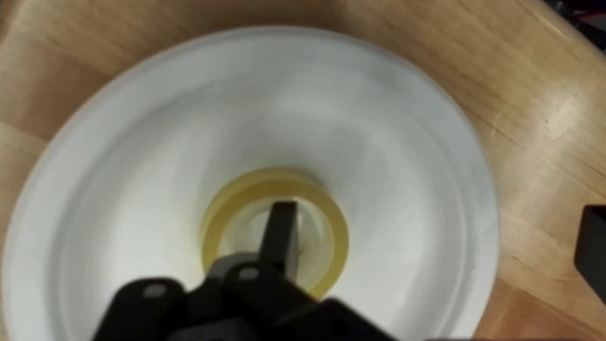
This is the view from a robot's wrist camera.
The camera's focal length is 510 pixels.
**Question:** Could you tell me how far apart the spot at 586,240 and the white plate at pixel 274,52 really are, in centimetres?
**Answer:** 10.9

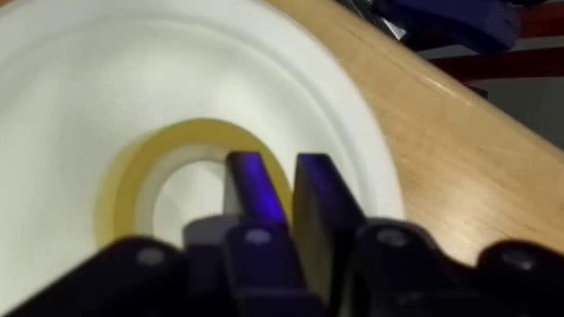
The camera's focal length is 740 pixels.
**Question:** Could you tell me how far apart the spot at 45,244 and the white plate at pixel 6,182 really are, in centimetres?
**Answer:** 2.0

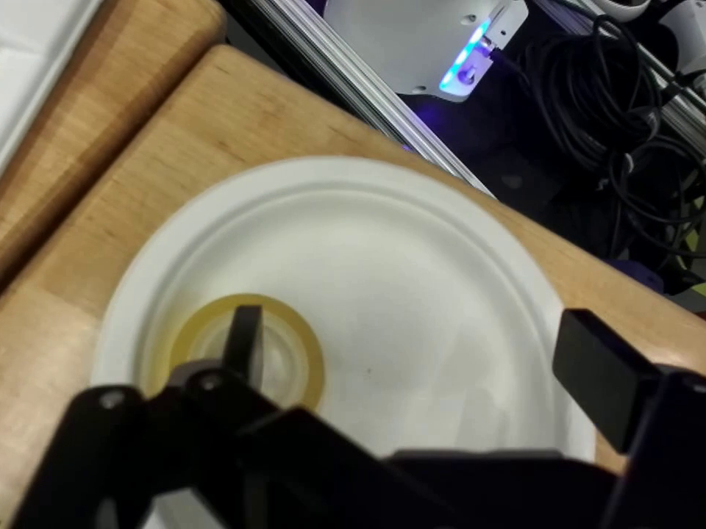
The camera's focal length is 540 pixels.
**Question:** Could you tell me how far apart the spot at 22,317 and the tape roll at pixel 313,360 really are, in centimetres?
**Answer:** 9.5

